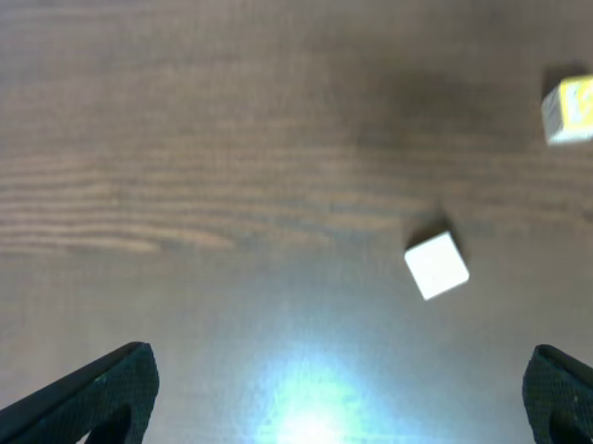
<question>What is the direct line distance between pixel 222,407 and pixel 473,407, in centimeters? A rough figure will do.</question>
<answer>about 17cm</answer>
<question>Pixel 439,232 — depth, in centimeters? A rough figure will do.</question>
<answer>about 27cm</answer>
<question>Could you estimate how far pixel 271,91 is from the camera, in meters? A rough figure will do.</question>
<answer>about 0.30m</answer>
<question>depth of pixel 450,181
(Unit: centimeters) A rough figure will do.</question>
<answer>about 27cm</answer>
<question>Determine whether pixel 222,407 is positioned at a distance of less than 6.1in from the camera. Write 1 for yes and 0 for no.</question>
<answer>0</answer>
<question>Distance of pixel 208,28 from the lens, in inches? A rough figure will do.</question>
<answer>about 13in</answer>
